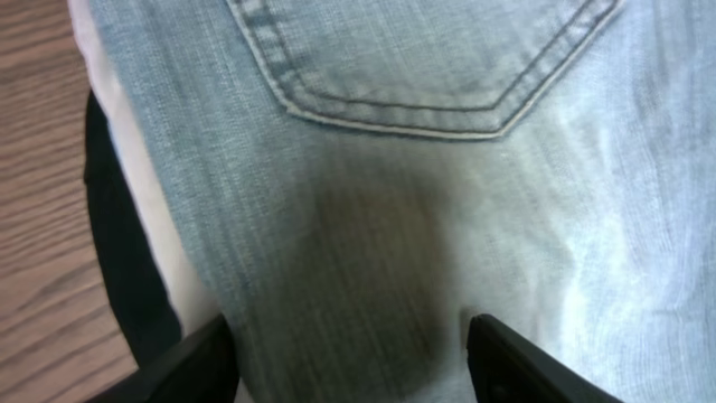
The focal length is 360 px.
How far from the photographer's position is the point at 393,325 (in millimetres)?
99

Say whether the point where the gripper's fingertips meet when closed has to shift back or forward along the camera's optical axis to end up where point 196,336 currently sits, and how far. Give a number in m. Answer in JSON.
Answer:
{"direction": "back", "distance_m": 0.019}

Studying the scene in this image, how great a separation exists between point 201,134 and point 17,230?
12.4cm

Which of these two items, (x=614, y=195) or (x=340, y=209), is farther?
(x=614, y=195)

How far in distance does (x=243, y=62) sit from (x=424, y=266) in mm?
76

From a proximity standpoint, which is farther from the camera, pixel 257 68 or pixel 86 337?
pixel 86 337

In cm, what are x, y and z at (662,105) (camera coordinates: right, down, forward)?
(10.4, -3.2, 12.2)

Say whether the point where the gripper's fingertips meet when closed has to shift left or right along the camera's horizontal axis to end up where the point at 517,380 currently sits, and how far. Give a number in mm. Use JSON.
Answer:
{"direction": "right", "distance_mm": 31}

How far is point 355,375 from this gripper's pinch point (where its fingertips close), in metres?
0.01

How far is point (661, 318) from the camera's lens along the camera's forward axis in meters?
0.14

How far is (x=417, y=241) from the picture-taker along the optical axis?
103 millimetres

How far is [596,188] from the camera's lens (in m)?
0.12

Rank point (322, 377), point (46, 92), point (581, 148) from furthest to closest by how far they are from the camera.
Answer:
1. point (46, 92)
2. point (581, 148)
3. point (322, 377)

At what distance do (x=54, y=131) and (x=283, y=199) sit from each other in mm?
130

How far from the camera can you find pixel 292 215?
0.10m

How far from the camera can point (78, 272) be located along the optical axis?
158mm

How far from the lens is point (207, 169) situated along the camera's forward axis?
0.312ft

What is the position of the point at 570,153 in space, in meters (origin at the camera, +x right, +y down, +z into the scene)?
(0.069, -0.015, 0.115)

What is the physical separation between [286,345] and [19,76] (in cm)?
16.7

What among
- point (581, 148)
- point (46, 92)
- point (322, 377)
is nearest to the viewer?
point (322, 377)

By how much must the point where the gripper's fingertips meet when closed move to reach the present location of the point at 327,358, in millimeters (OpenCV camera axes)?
(-7, 7, 1)

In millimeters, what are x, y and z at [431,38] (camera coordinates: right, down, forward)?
(24, -50, 112)

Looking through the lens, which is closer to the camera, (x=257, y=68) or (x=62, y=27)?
(x=257, y=68)

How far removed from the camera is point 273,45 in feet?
0.33

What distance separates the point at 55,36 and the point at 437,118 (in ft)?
0.56

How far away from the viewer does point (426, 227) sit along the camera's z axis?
10.4 cm

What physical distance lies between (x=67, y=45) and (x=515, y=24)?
0.598ft
